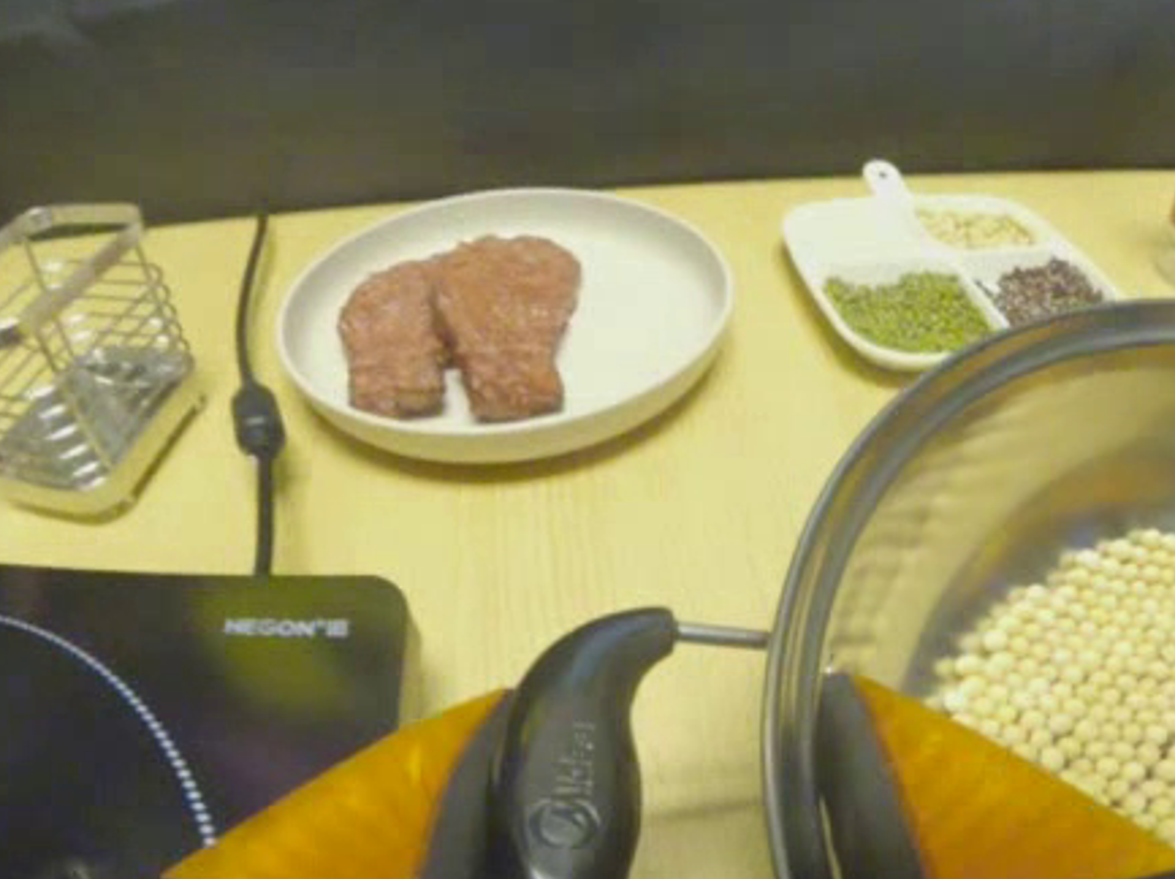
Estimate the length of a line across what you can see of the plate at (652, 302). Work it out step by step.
Actual span ≈ 22.1 cm
Opposite edges: (278, 325), (725, 325)
Span in pixels = 725 − 278 = 447 px
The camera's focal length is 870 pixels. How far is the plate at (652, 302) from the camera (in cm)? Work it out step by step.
Depth = focal length × actual span ÷ span in pixels = 870 × 22.1 ÷ 447 = 43.0 cm
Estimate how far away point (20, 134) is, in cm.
47.8
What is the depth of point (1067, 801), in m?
0.090
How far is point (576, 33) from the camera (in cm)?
50.7
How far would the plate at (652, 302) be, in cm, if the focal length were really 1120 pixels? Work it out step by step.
Depth = focal length × actual span ÷ span in pixels = 1120 × 22.1 ÷ 447 = 55.4 cm
